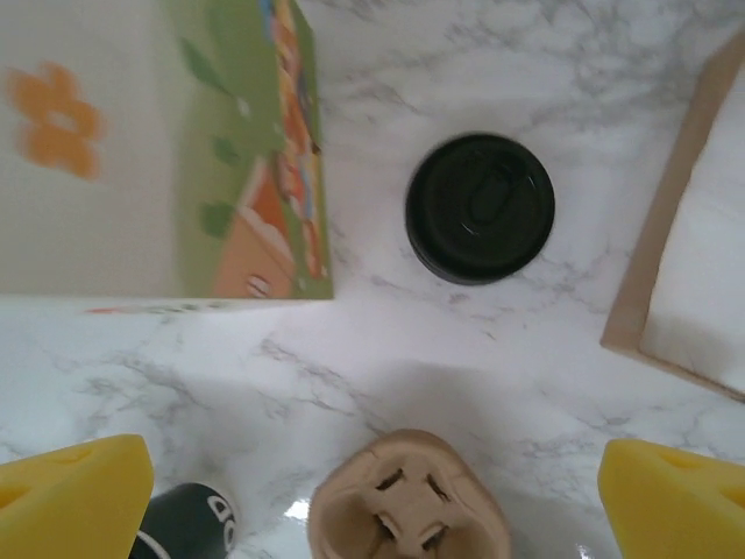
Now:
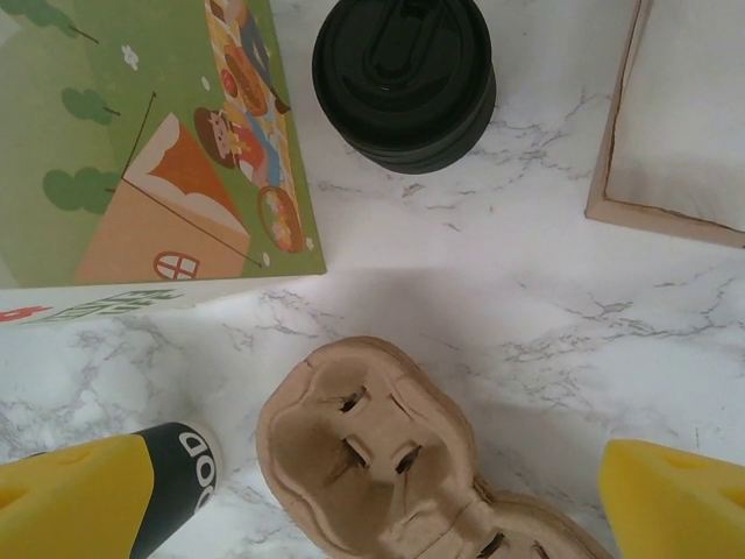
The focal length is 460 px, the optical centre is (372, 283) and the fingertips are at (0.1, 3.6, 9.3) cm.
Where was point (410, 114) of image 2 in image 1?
[489, 257]
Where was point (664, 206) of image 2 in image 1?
[669, 357]
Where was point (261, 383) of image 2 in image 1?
[292, 453]
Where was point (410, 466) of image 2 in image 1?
[438, 545]
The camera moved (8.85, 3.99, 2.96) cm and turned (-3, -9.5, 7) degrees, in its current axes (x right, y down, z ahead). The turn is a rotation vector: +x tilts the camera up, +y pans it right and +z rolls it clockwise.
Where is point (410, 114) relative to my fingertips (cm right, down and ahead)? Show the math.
In image 1: (489, 257)
Lens distortion: small
With the camera's turn undone = (489, 257) rotated by (3, 9.5, -7) degrees = (569, 211)
Parallax in x = 569 - 410 = 159 px
Pixels from centre = 569 - 372 = 197 px
Depth = (focal length * move right - pixels from centre * move ahead) / parallax = (460 * 8.85 - 197 * 2.96) / 159 = (4071 - 583.12) / 159 = 3487.88 / 159 = 21.9 cm
Right of the camera = (x - centre x) * depth / focal length = (410 - 372) * 21.9 / 460 = 1.8 cm
Down from the camera = (y - centre y) * depth / focal length = (114 - 283) * 21.9 / 460 = -8.0 cm
From the fingertips = (right, down, depth) - fingertips = (1.8, -8.0, 21.9) - (0.1, 3.6, 9.3) = (1.7, -11.6, 12.6) cm
Would closing now pinch that exact spot? no
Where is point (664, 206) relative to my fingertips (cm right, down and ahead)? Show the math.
In image 1: (669, 357)
Lens distortion: small
With the camera's turn undone = (669, 357) rotated by (3, 9.5, -7) degrees = (796, 294)
Parallax in x = 796 - 664 = 132 px
Pixels from centre = 796 - 372 = 424 px
Depth = (focal length * move right - pixels from centre * move ahead) / parallax = (460 * 8.85 - 424 * 2.96) / 132 = (4071 - 1255.04) / 132 = 2815.96 / 132 = 21.3 cm
Right of the camera ~ 13.7 cm
Down from the camera ~ -3.6 cm
From the fingertips = (right, down, depth) - fingertips = (13.7, -3.6, 21.3) - (0.1, 3.6, 9.3) = (13.6, -7.2, 12.0) cm
Would closing now pinch that exact spot? no
